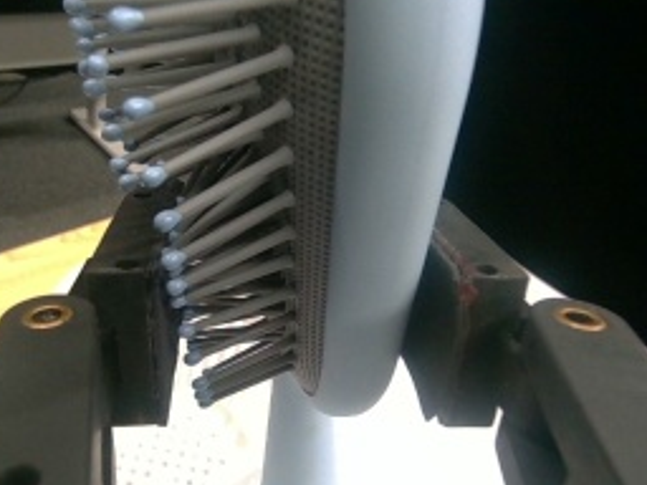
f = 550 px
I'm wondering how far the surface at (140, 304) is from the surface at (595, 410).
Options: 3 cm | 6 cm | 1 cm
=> 6 cm
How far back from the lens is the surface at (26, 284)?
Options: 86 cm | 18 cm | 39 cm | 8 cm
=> 39 cm
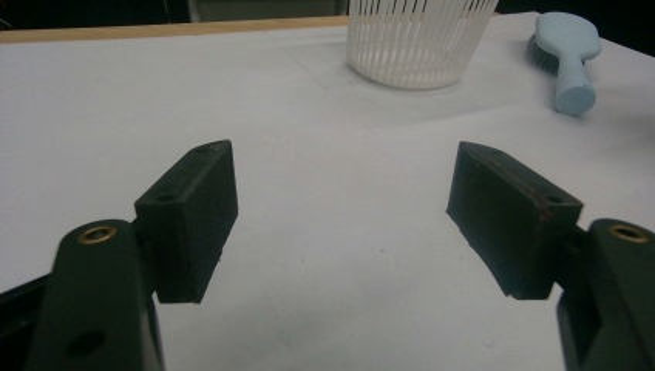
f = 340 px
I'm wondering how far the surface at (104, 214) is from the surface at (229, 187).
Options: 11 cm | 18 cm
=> 11 cm
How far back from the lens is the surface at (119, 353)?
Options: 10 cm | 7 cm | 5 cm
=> 5 cm
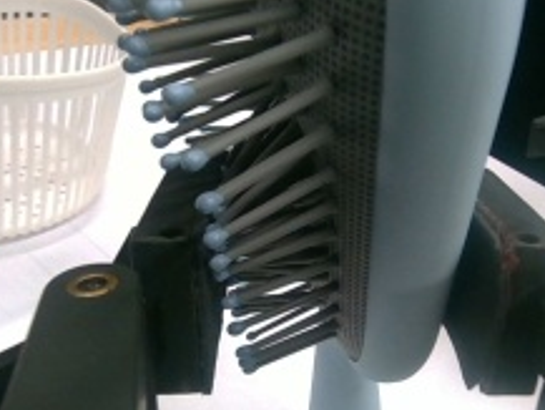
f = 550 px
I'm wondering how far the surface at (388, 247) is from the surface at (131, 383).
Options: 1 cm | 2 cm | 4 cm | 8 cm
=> 4 cm
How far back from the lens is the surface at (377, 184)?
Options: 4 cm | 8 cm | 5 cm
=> 8 cm
